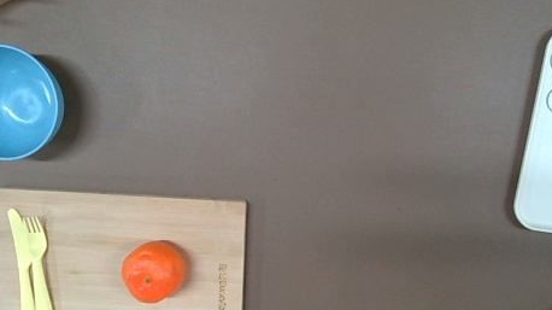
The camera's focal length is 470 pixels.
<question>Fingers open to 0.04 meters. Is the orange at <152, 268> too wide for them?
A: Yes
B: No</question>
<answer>A: Yes</answer>
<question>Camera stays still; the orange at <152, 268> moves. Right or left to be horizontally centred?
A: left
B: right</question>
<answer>B: right</answer>
